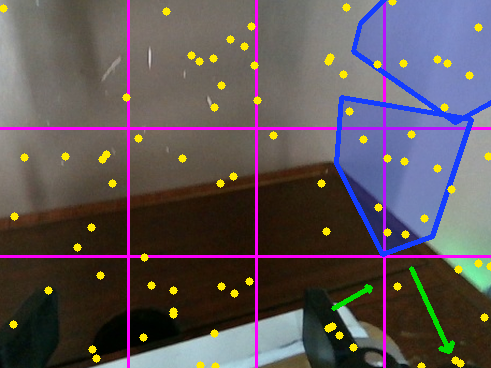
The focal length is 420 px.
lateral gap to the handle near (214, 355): right by 14mm
